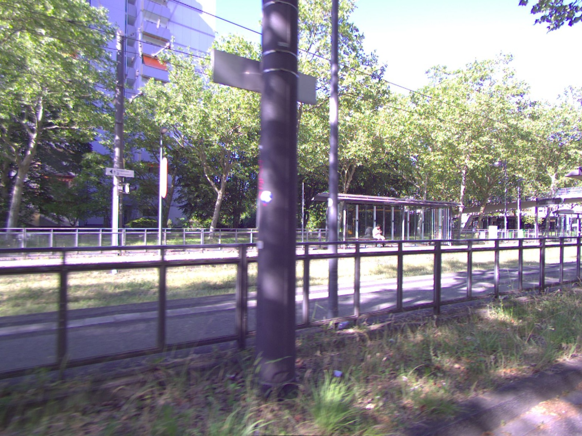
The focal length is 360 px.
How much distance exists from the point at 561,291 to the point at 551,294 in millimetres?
204

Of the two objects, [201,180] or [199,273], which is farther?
[201,180]

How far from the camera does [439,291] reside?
5951mm

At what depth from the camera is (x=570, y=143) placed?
27.1m

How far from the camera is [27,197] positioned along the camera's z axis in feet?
93.5

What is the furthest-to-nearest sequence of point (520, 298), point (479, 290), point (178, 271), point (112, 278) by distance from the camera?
point (178, 271) → point (112, 278) → point (479, 290) → point (520, 298)

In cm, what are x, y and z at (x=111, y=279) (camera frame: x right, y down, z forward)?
(-404, 135, 809)

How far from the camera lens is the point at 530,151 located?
3274cm

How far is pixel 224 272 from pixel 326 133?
260 inches

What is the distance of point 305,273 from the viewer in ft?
12.2

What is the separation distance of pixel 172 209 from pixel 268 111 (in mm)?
50354

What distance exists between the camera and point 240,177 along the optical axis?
3687cm

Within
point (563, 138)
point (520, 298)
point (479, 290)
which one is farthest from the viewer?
point (563, 138)

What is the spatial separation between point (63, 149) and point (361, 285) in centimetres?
3943

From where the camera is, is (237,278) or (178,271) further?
(178,271)

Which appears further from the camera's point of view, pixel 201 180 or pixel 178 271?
pixel 201 180

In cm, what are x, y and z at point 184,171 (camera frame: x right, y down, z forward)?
(-1094, -461, 3696)

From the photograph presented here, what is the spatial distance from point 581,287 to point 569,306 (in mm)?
958

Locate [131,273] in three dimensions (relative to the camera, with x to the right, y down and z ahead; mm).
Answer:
(-4309, 1437, 9692)

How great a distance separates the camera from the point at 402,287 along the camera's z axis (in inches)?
244

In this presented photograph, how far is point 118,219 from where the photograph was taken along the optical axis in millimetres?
47810

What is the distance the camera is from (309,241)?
3756 millimetres

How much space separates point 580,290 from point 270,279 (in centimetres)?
612
